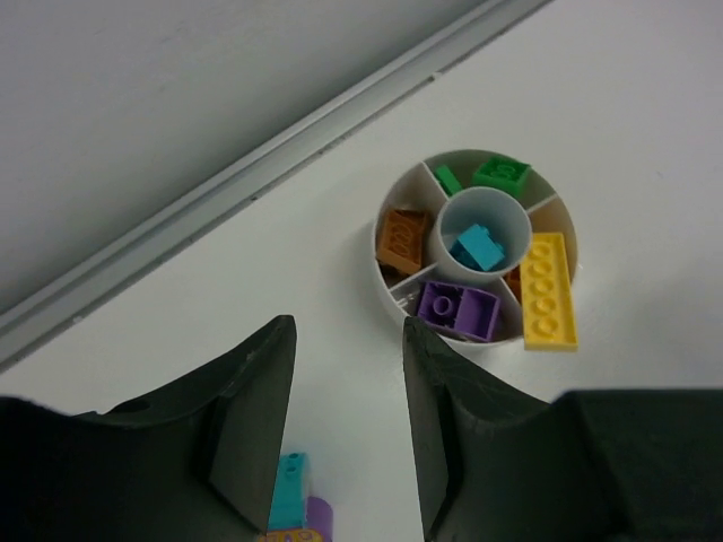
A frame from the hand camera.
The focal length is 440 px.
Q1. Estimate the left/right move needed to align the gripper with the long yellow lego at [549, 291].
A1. right: 5.2 inches

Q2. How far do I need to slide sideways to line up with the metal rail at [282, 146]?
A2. left: 3.0 inches

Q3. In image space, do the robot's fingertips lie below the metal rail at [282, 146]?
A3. yes

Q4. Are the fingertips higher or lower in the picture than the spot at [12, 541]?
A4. higher

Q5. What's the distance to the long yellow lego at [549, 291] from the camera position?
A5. 11.4 inches

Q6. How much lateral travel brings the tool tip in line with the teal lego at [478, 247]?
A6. right: 3.5 inches

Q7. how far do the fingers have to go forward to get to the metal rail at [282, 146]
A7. 12.3 inches

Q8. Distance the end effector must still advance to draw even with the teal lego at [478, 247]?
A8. 5.0 inches

